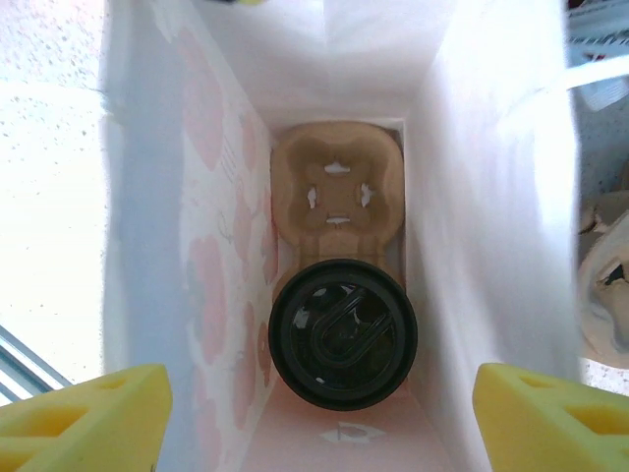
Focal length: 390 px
If an editor dragged the two together until they overlapped, respecting occlusion by depth, which of the cardboard carrier or the takeout coffee would get covered?
[A] the takeout coffee
[B] the cardboard carrier
[B]
In a Cartesian frame with y pointing up over the image, would subtracting the y of the cardboard carrier from the y of the takeout coffee give a positive or negative number?
[A] positive
[B] negative
[B]
